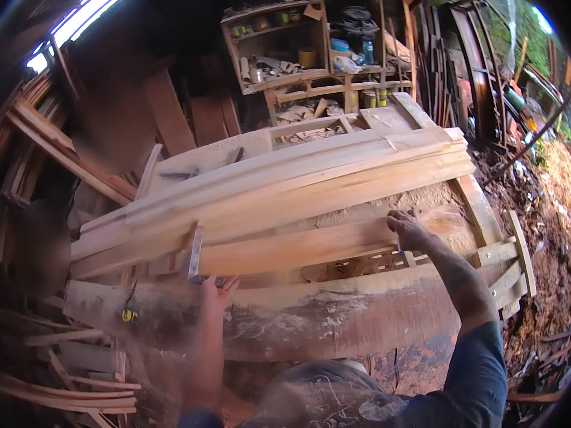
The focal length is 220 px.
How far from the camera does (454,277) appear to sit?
0.35m

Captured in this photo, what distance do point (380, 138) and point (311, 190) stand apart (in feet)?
0.99

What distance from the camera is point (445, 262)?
38.0 cm

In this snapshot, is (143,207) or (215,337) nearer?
(215,337)

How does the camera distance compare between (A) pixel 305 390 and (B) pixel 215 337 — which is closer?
(A) pixel 305 390

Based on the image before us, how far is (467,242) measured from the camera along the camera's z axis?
598 mm

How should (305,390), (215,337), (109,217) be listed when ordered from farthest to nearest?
(109,217), (215,337), (305,390)

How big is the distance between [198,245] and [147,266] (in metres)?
0.42

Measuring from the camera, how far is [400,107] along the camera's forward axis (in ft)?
3.24

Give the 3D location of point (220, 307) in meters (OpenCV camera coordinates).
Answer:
(-0.158, 0.228, 0.486)

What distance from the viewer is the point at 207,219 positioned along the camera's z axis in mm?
709

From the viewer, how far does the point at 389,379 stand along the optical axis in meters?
0.98

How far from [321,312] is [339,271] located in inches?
16.42

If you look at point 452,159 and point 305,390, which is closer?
point 305,390

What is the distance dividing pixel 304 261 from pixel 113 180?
2.30m

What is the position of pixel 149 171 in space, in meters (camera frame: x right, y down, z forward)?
(-0.786, -0.252, 1.081)

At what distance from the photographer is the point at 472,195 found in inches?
25.55

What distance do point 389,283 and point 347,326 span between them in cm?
17.4

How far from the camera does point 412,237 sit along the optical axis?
465 mm

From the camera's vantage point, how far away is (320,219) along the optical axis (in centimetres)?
75.4

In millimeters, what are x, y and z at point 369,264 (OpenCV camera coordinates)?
(385, 228, 929)

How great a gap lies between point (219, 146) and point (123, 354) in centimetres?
110.4

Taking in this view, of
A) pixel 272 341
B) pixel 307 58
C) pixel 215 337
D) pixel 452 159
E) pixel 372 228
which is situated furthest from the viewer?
pixel 307 58
